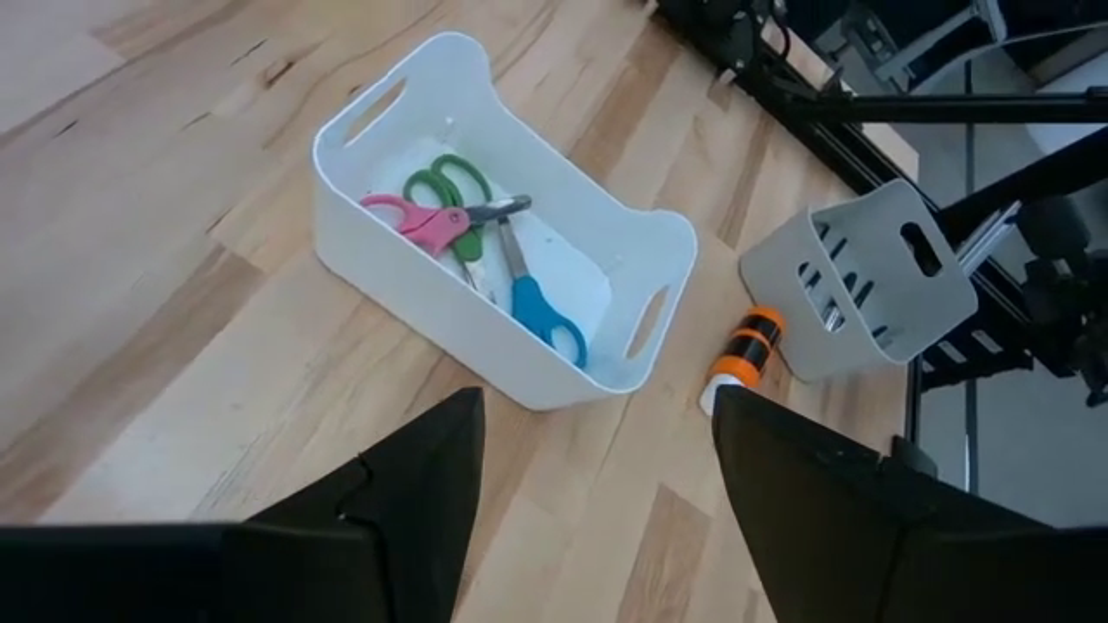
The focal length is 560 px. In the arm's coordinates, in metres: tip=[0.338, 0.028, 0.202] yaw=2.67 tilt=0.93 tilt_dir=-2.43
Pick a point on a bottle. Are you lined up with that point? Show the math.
Bottle: pixel (740, 364)
Going straight down, the gripper lands at: (382, 534)
Gap right in the image ~ 0.227 m
Gap up in the image ~ 0.123 m
Image right, in the arm's axes = (cos(yaw), sin(yaw)) = (cos(2.67), sin(2.67)) = (-0.891, 0.454)
Image up, in the arm's axes = (-sin(yaw), cos(yaw)) = (-0.454, -0.891)
Move = gap right * image right + gap up * image up = 0.227 * (-0.891, 0.454) + 0.123 * (-0.454, -0.891) = (-0.258, -0.007) m
New position = tip + move = (0.338, 0.028) + (-0.258, -0.007) = (0.080, 0.021) m
Distance to move = sqrt((-0.258)**2 + (-0.007)**2) = 0.258 m
Lined up (within 0.02 m)? 0.258 >= 0.02, so no
